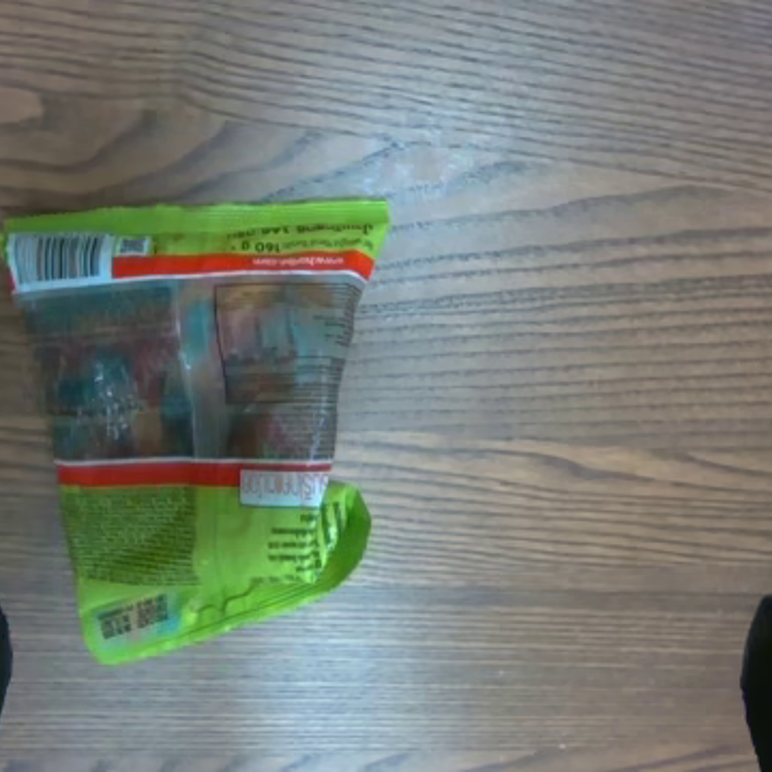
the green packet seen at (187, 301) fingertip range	174 millimetres
